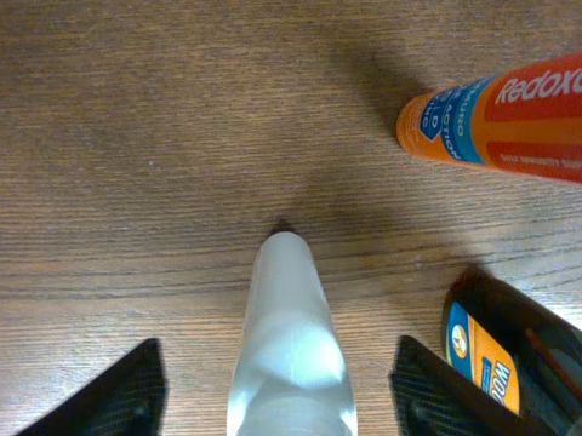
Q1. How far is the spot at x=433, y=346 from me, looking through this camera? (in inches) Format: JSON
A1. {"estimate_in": 7.6}

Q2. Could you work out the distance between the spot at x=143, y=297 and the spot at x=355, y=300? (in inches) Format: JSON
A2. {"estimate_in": 4.0}

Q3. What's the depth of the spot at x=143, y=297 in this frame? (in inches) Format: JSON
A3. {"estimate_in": 7.4}

